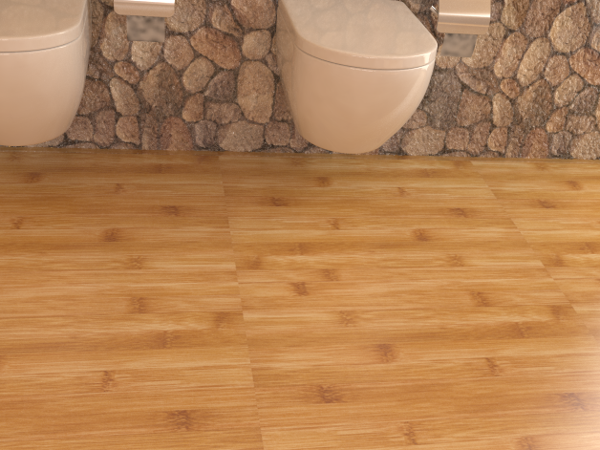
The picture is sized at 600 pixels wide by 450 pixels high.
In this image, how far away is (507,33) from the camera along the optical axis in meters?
2.61

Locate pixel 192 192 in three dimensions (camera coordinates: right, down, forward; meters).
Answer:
(-0.31, -0.09, 2.45)

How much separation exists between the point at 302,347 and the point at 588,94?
1466 mm

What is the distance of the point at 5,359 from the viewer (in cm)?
176

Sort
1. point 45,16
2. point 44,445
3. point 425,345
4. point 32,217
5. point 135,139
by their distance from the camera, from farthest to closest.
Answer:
1. point 135,139
2. point 32,217
3. point 45,16
4. point 425,345
5. point 44,445

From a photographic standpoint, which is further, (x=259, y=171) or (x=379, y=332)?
(x=259, y=171)

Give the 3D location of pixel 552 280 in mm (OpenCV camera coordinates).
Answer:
(669, 146, 2205)

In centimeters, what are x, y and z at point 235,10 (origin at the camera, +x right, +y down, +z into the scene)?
(-18, -61, 246)

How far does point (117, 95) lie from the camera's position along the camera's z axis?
2.54m

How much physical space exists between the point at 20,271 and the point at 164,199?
50cm

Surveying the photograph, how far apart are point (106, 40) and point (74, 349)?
1.02m

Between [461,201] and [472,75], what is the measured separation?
0.41m

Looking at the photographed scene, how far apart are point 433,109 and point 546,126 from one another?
1.33ft

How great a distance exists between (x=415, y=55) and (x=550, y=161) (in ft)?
3.24

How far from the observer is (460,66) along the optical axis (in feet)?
8.67

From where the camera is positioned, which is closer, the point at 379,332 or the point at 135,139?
the point at 379,332

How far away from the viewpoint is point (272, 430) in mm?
1635

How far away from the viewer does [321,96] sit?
7.04 feet

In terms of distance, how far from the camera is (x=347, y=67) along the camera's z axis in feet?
6.78

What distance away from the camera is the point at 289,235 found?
229 centimetres

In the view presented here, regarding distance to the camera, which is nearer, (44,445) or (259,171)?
(44,445)

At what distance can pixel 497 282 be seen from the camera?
217cm

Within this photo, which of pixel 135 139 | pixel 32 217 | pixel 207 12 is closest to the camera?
pixel 32 217
